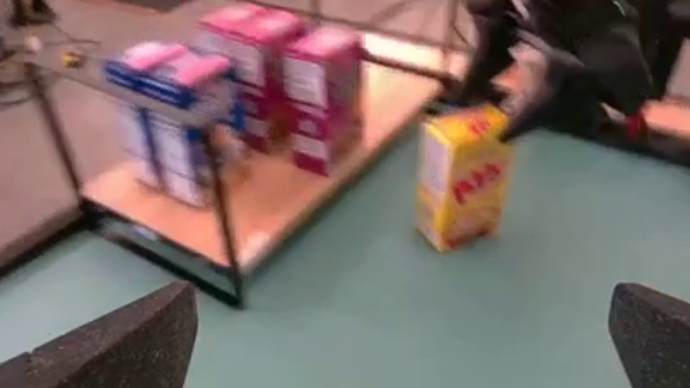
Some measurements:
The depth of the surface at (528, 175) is 63.2 centimeters.
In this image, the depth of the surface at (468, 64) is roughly 48.5 centimeters.
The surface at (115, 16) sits 363.6 centimeters from the camera.
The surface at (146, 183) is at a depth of 54.2 centimeters.
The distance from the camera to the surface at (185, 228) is 49.1 centimeters.
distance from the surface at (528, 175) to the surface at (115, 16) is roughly 363.1 centimeters
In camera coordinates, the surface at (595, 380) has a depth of 41.6 centimeters.
